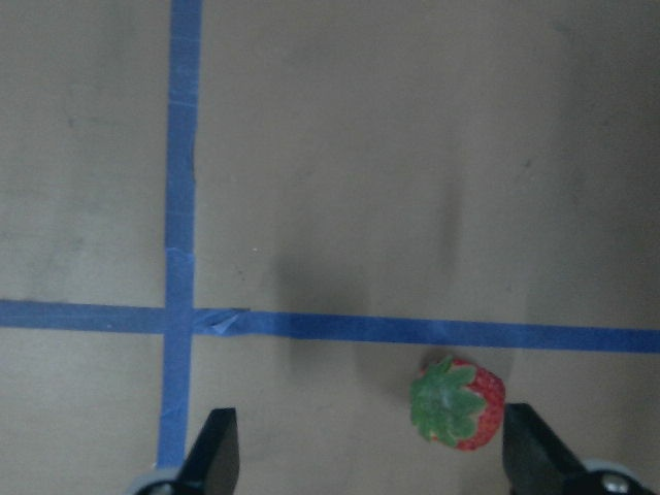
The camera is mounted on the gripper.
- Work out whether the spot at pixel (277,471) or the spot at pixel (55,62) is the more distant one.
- The spot at pixel (277,471)
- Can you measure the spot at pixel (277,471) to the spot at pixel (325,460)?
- Roughly 0.019 m
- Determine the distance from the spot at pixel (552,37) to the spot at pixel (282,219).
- Roughly 0.114 m
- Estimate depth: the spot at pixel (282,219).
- Roughly 0.171 m
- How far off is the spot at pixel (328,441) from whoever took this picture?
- Roughly 0.187 m
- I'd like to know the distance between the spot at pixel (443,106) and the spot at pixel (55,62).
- Roughly 0.131 m
